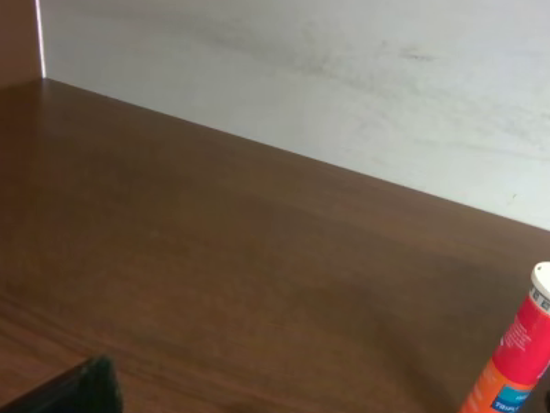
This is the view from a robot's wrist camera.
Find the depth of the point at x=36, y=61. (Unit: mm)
about 723mm
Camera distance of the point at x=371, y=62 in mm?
about 558mm
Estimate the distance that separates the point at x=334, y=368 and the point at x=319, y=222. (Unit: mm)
about 202mm
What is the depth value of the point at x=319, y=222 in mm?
about 490mm
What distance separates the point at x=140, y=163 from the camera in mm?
about 545mm
